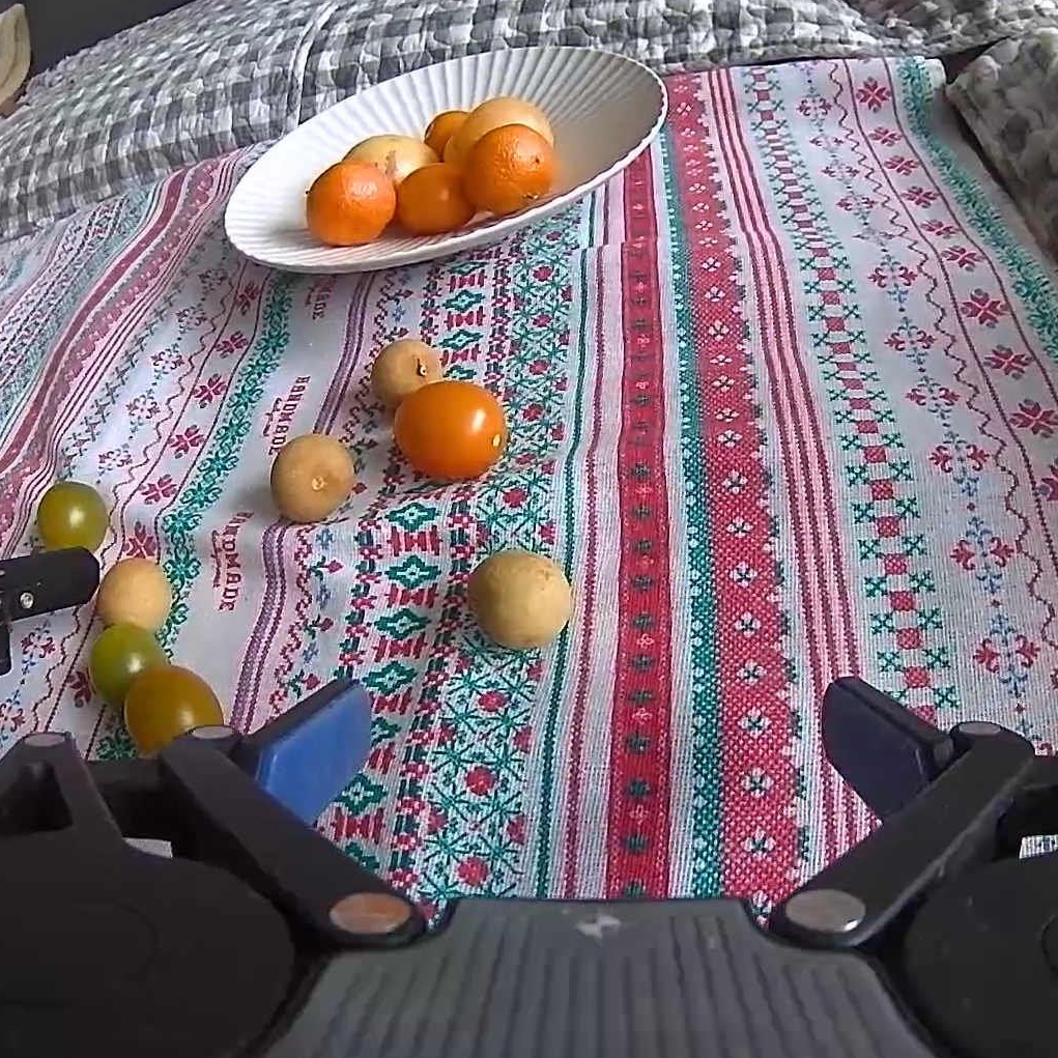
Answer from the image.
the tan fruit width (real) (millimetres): 27
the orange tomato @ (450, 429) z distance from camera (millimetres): 227
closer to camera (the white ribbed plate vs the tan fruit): tan fruit
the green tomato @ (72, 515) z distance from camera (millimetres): 233
